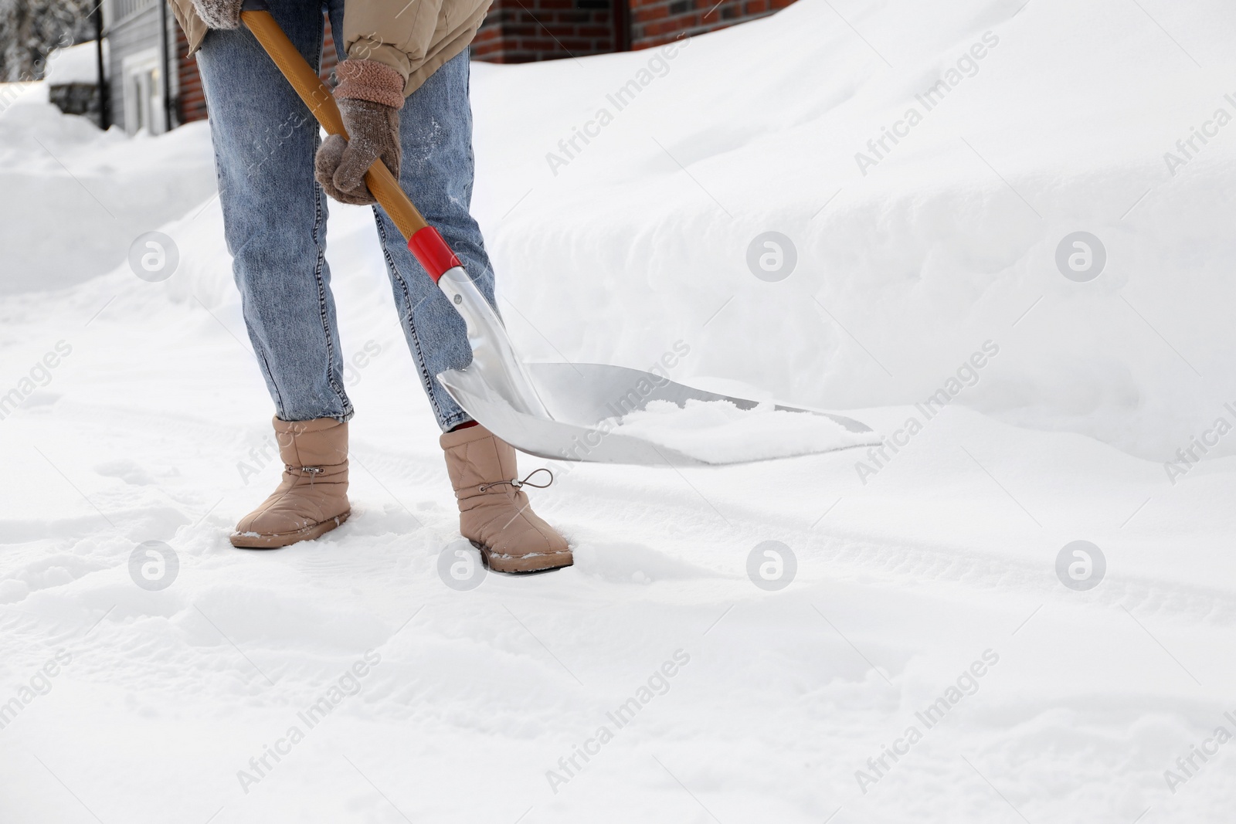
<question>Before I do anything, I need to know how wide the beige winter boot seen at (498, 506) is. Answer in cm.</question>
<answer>Approximately 12.3cm</answer>
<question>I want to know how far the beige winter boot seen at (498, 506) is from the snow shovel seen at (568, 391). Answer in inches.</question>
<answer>Approximately 7.9in</answer>
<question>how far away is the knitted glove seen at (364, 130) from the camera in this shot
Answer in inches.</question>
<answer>Approximately 70.5in</answer>
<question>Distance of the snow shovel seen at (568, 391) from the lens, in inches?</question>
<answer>Approximately 79.3in</answer>
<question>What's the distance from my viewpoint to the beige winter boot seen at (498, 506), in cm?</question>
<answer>Approximately 197.1cm</answer>
